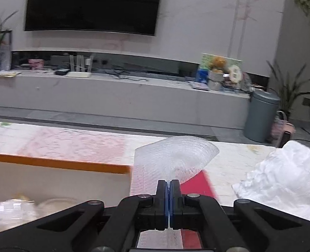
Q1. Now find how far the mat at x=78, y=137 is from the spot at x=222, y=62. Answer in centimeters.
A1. Approximately 159.0 cm.

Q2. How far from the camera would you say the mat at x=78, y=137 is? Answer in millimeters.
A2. Approximately 662 mm.

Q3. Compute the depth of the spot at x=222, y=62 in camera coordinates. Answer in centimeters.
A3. Approximately 189.7 cm.

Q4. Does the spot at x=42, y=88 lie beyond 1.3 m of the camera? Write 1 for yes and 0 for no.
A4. 1

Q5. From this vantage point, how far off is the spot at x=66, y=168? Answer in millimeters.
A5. Approximately 352 mm.

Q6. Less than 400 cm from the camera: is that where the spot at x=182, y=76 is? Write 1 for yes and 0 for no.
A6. 1

